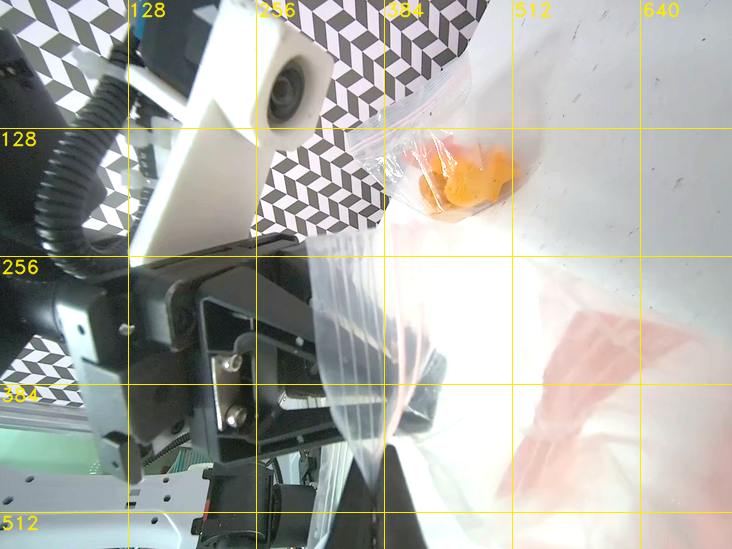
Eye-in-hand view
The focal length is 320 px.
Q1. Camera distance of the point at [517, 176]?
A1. 28.6 centimetres

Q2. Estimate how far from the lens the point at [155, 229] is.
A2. 10.5 centimetres

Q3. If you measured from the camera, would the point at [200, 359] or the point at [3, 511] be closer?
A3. the point at [200, 359]

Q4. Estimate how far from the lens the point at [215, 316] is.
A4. 10.3 centimetres

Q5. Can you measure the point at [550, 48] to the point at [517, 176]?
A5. 12.4 centimetres

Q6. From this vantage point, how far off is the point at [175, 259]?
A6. 11.2 centimetres

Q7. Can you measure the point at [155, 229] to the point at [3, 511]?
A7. 35.1 centimetres

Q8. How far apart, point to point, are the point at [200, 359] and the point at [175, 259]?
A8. 3.6 centimetres

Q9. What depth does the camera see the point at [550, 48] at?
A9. 30.8 centimetres

